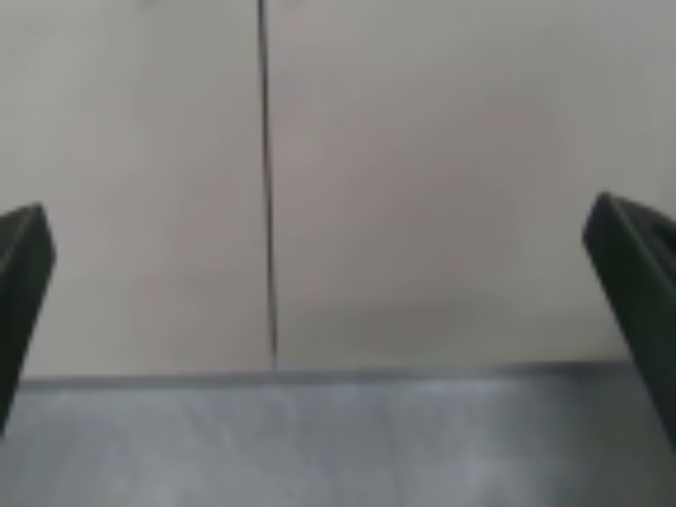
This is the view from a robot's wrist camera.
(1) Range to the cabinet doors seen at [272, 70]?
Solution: 0.430m
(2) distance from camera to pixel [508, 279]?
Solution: 0.626m
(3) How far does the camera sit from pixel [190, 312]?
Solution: 0.611m
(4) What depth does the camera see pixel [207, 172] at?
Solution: 0.488m
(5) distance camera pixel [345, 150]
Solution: 0.487m
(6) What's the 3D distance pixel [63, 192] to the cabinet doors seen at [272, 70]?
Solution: 0.175m
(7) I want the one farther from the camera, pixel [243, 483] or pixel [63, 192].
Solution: pixel [243, 483]
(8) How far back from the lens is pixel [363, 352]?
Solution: 0.695m
